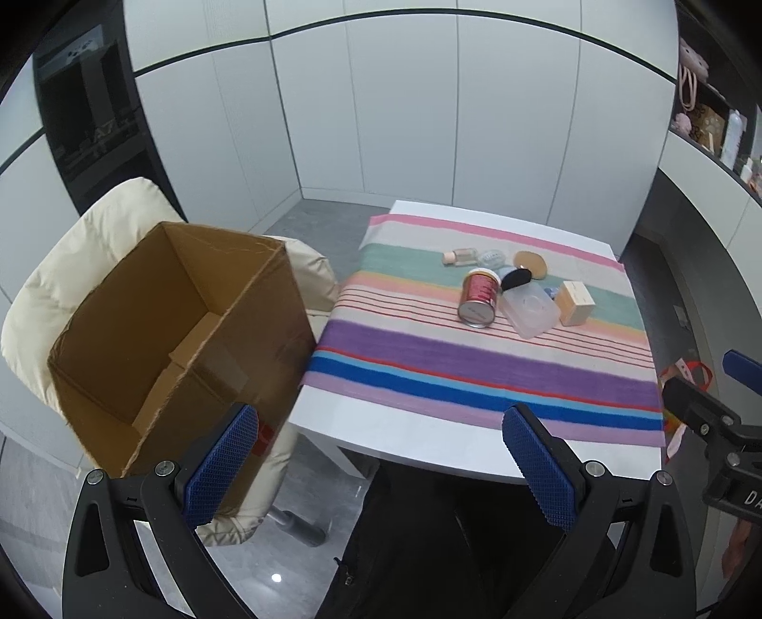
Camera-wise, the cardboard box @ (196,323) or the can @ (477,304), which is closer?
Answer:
can
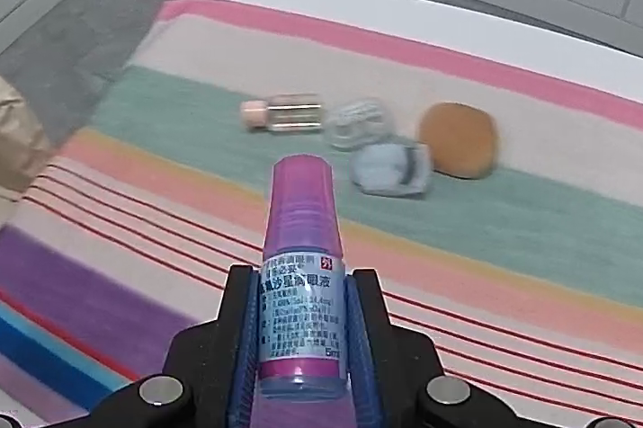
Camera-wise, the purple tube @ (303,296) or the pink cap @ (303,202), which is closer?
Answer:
purple tube
